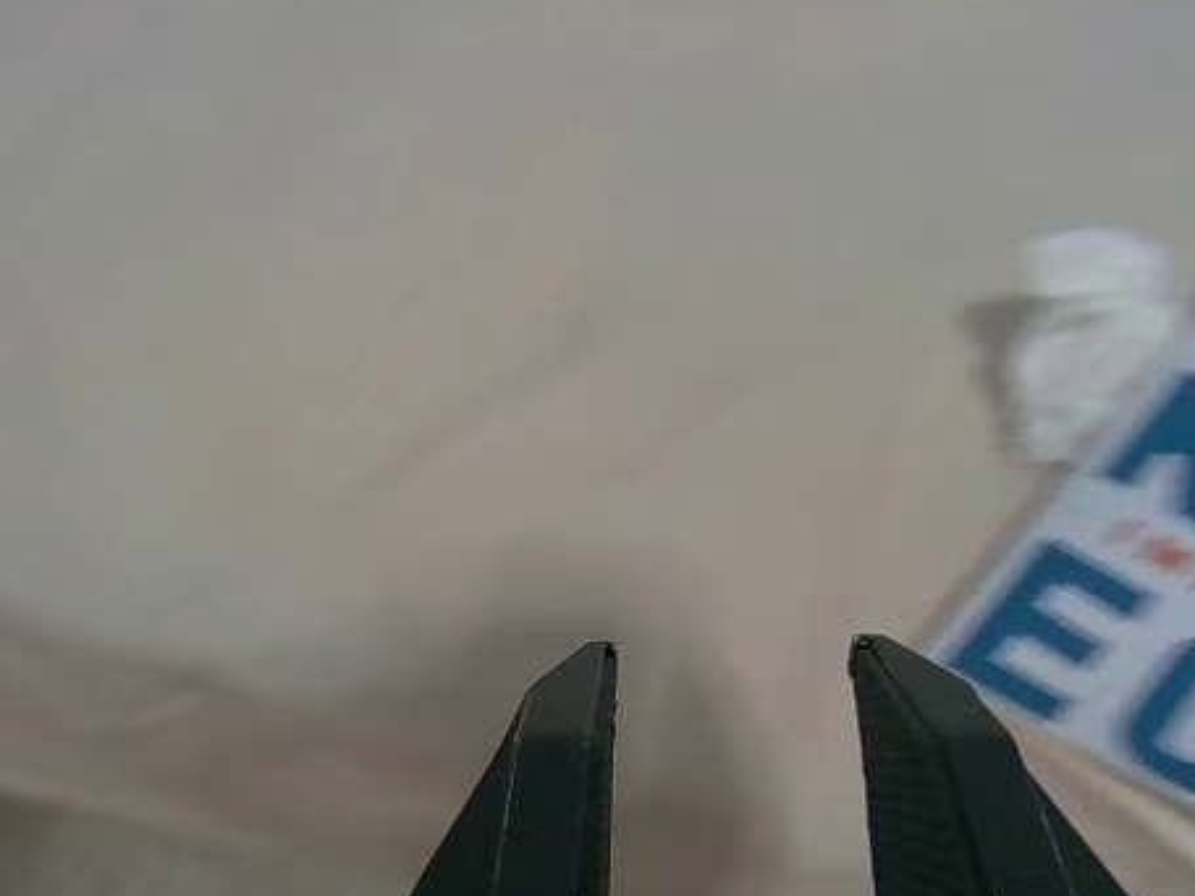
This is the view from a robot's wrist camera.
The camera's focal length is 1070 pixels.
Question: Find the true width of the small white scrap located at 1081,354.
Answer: 3.7 centimetres

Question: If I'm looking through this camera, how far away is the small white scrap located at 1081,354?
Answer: 25.7 centimetres

